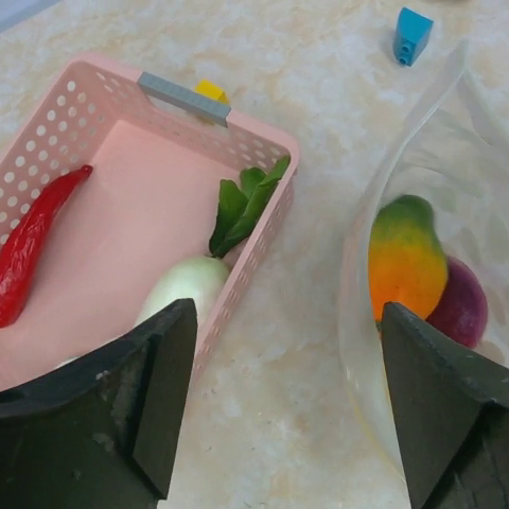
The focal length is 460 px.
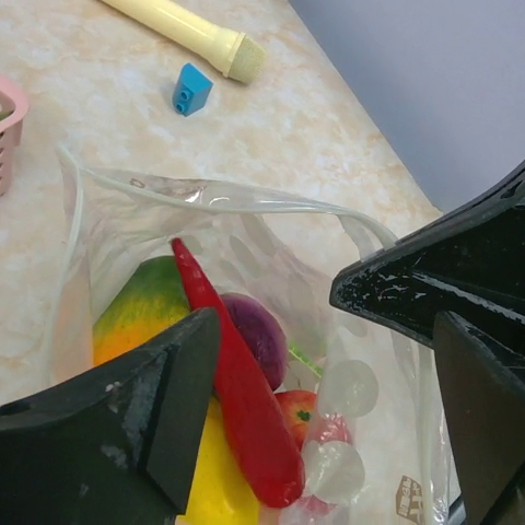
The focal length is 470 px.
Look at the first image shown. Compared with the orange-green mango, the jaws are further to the left in the image.
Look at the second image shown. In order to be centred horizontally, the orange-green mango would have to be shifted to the right.
